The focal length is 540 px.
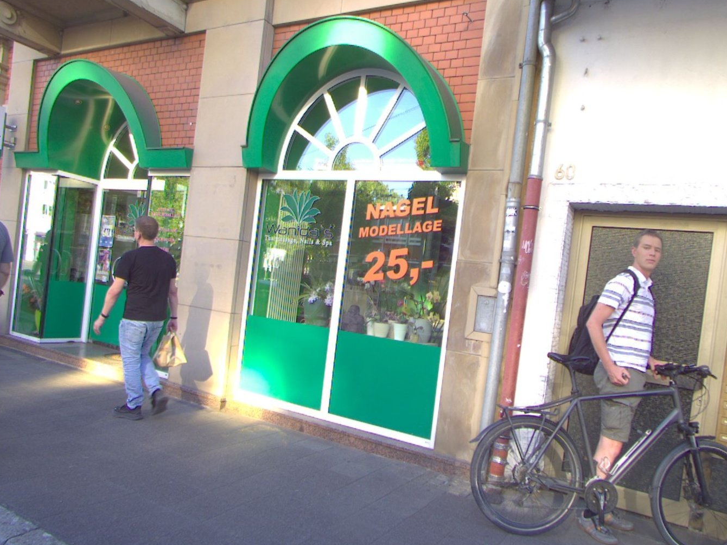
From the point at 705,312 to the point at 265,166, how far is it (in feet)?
13.3

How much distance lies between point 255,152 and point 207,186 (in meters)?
0.82

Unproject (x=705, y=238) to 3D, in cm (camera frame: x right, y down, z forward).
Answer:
(247, -24, 372)

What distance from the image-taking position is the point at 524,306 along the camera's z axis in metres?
3.99

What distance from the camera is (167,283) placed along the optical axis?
494 cm

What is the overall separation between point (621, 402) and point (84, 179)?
7454 millimetres

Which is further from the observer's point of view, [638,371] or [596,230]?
[596,230]

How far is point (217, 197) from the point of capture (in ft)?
19.0

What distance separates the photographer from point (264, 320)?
5536 millimetres

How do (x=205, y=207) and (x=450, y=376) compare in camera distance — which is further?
(x=205, y=207)

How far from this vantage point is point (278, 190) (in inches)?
232

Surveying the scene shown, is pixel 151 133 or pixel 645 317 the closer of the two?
pixel 645 317

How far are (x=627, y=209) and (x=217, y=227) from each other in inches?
156

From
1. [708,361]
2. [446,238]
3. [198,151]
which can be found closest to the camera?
[708,361]

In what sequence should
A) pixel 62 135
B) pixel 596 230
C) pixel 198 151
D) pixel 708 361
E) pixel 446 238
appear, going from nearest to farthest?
1. pixel 708 361
2. pixel 596 230
3. pixel 198 151
4. pixel 62 135
5. pixel 446 238

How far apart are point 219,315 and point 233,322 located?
166 mm

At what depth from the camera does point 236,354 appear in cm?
565

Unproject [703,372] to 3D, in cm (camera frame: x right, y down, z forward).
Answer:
(211, 60, 315)

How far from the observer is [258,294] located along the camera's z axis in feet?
18.9

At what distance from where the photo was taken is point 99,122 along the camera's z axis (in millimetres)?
7646

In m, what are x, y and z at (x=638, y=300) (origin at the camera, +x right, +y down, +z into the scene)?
(1.81, 0.17, 3.38)

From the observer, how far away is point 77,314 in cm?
788

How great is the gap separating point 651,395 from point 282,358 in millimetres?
3365
